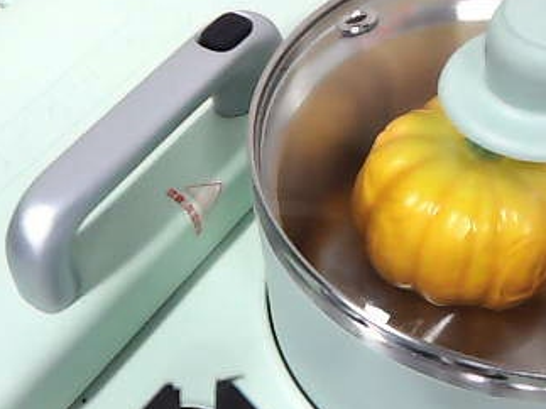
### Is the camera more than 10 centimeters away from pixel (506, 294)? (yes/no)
yes

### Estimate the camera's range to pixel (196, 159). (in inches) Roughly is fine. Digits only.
12

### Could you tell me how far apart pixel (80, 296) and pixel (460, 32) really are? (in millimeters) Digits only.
167

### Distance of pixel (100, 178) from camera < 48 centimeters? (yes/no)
yes

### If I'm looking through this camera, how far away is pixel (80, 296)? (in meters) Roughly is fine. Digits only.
0.27

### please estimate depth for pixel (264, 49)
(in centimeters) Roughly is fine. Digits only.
30

